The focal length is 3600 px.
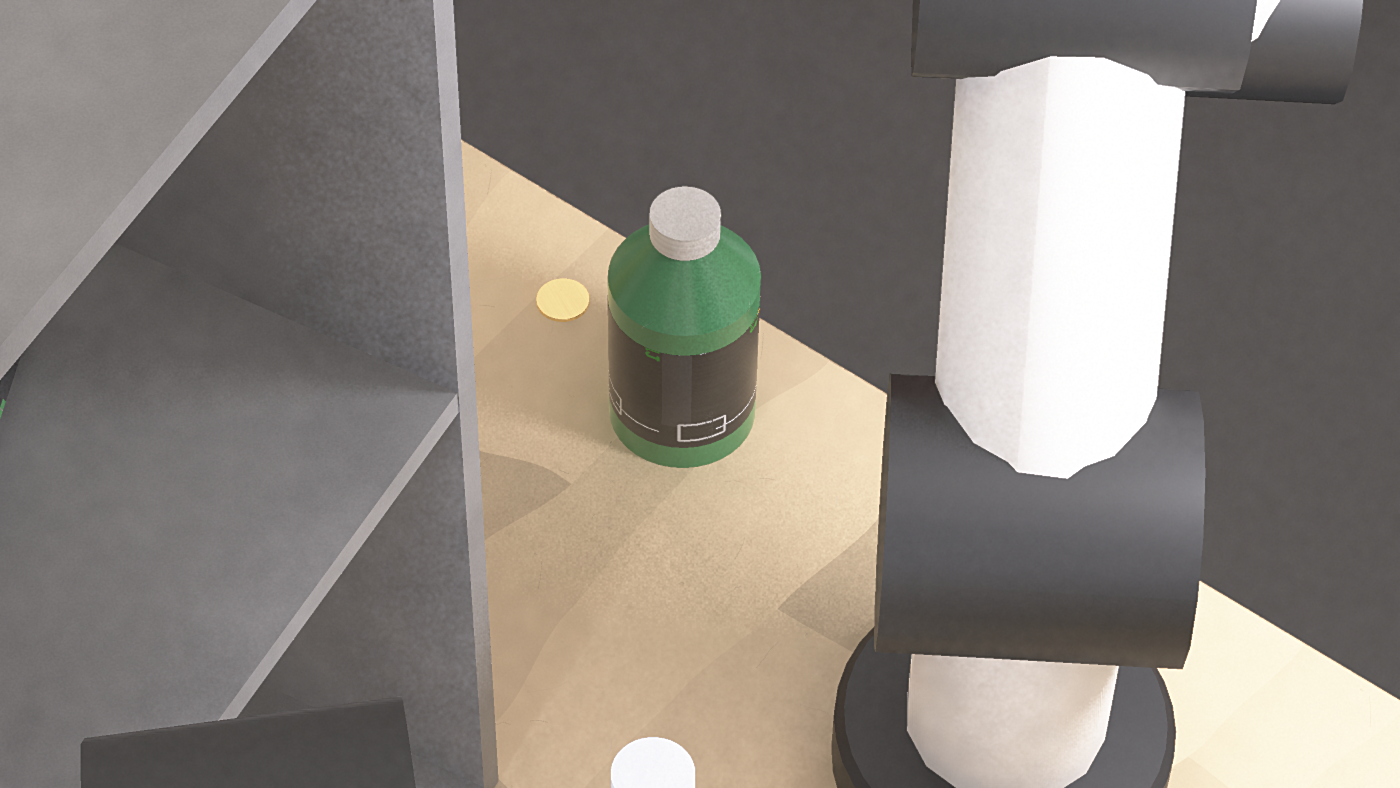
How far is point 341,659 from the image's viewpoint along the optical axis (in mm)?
1465

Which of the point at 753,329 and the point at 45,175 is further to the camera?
the point at 753,329

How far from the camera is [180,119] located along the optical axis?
998 mm

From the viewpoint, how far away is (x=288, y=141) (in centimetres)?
121.4

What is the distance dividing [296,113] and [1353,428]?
1402 millimetres

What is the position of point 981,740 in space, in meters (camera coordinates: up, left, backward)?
(-0.137, -0.112, -1.426)

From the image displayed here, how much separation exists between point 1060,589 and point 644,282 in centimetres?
28.2

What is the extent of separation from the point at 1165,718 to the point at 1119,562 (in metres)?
0.180

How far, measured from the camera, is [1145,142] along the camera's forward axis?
1.286 meters

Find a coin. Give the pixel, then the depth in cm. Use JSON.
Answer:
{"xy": [562, 300], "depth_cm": 165.7}

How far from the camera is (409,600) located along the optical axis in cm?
140.2

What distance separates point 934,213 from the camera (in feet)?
8.477

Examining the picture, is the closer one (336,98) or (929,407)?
(336,98)

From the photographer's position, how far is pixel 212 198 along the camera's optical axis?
1.263m

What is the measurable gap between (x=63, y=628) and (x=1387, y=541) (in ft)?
4.514

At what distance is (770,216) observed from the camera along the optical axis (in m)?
2.580

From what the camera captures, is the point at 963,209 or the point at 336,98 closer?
the point at 336,98

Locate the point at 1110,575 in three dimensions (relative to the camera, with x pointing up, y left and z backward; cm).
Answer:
(-6.7, -15.1, -132.3)
